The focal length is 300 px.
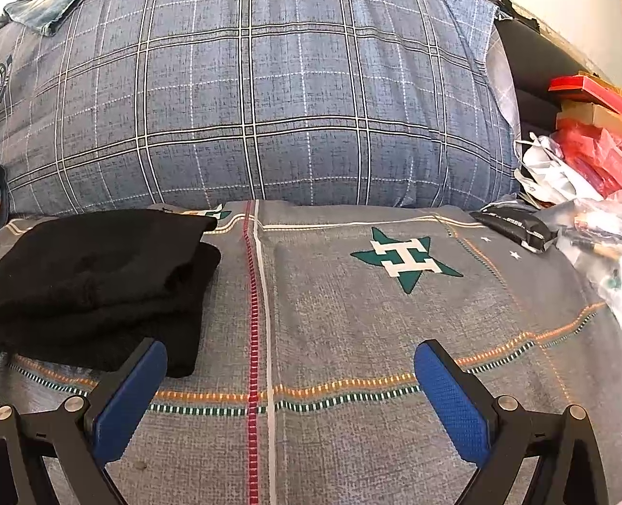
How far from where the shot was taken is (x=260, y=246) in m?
0.276

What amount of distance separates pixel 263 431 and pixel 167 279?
10.1cm

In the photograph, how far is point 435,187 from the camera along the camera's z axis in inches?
17.84

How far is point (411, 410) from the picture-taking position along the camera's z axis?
0.154 m

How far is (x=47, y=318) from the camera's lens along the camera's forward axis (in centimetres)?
12.1

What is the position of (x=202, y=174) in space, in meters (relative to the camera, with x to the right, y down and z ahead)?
(-0.154, -0.113, 0.393)

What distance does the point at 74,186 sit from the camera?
35.2 centimetres

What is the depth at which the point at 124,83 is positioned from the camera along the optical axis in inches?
12.72

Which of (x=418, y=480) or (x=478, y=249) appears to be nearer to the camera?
(x=418, y=480)

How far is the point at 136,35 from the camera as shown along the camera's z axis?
30.4 centimetres

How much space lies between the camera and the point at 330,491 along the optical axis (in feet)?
0.373

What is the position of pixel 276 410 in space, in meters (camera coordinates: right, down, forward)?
(-0.018, 0.090, 0.150)

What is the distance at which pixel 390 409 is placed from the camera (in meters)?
0.154

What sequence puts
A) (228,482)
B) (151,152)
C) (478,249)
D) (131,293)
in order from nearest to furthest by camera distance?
(228,482), (131,293), (478,249), (151,152)

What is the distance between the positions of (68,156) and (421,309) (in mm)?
520

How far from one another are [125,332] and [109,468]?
84 millimetres

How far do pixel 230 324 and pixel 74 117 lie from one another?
426 millimetres

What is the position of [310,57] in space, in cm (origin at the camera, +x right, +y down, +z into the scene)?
(0.4, -28.1, 36.0)

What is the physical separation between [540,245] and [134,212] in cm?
46.2

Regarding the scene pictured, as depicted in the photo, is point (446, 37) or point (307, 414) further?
point (446, 37)

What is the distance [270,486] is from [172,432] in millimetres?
62

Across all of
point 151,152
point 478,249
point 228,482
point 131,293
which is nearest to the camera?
point 228,482
